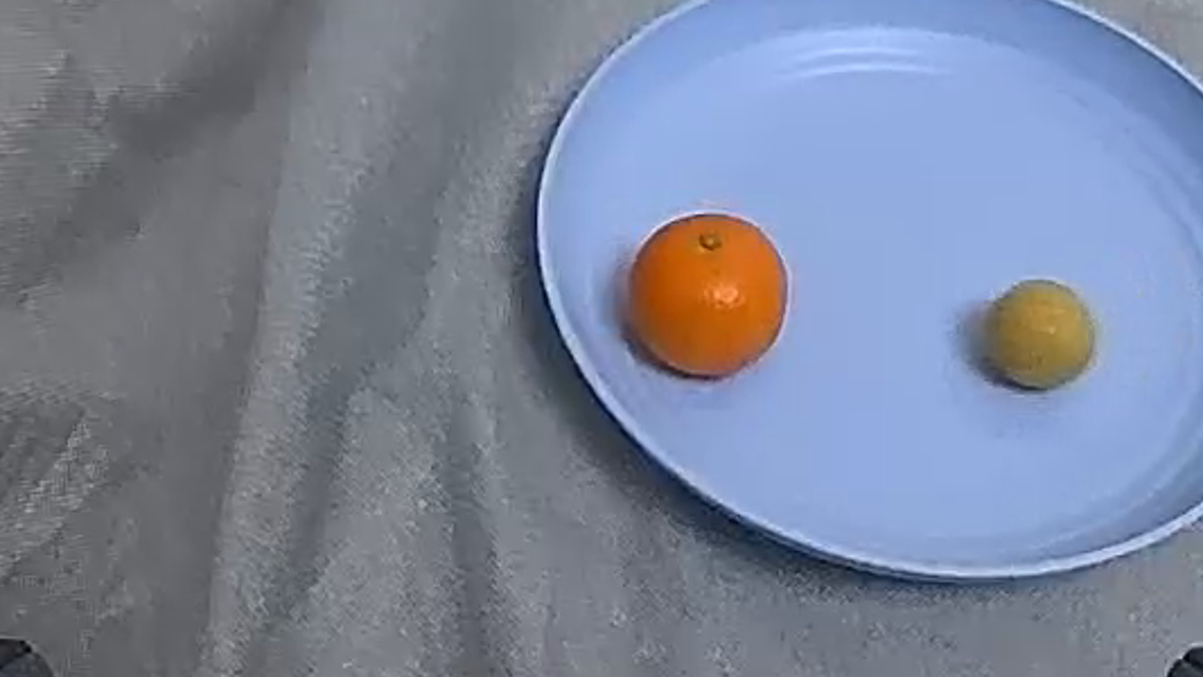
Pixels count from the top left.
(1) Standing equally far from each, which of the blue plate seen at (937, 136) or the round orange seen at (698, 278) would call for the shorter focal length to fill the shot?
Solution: The blue plate.
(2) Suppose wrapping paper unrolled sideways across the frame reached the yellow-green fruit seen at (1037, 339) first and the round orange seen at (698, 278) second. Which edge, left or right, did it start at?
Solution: Right.
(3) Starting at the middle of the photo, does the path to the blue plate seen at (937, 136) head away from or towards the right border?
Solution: Towards.
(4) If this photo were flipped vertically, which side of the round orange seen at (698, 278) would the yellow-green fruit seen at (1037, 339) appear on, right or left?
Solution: Right.
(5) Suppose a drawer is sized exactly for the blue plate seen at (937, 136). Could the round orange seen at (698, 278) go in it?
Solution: Yes.
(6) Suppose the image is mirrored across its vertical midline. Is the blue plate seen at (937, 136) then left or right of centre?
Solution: Left.
